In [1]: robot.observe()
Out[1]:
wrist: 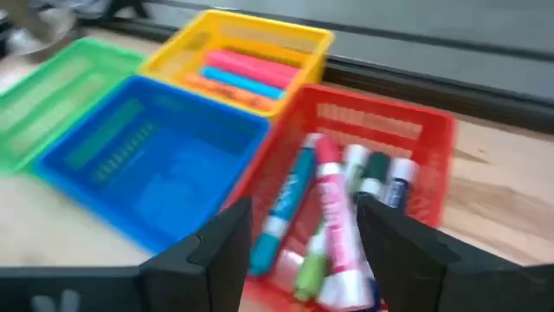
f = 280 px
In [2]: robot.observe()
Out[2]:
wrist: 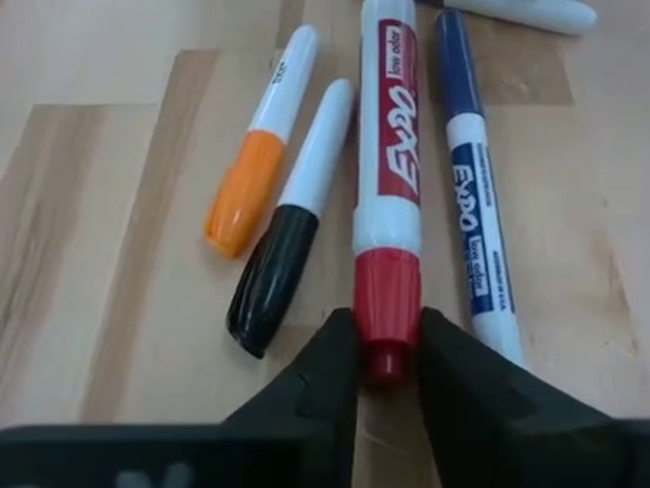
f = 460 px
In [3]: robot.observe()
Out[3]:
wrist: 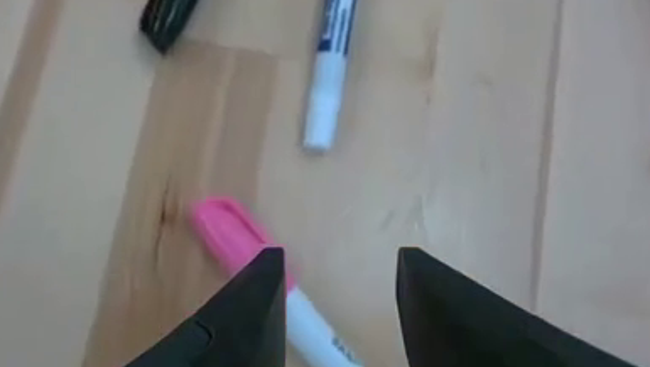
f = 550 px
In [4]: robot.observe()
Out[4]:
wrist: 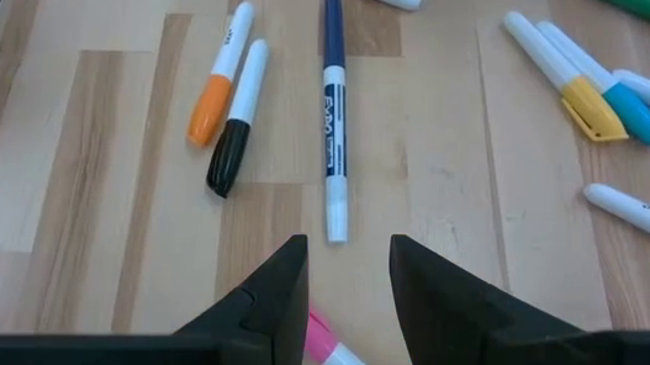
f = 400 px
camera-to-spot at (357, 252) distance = 18.6 centimetres.
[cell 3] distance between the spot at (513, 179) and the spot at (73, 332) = 14.5 centimetres.
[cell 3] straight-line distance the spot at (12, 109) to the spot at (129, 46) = 4.0 centimetres.
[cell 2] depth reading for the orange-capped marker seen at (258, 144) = 12.9 centimetres.
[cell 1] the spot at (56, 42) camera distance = 40.5 centimetres.
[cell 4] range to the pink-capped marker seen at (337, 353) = 16.3 centimetres.
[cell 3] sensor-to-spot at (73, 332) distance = 15.4 centimetres.
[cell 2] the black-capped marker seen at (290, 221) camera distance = 11.7 centimetres.
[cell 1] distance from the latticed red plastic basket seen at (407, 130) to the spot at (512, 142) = 10.2 centimetres.
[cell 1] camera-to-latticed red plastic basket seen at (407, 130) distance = 20.4 centimetres.
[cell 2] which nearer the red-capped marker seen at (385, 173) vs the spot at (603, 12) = The red-capped marker seen at (385, 173).
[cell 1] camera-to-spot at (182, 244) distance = 6.8 centimetres.
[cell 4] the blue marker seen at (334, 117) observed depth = 19.6 centimetres.
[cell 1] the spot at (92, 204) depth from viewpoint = 18.4 centimetres.
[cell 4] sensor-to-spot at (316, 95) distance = 21.0 centimetres.
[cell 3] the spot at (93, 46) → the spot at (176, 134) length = 3.9 centimetres.
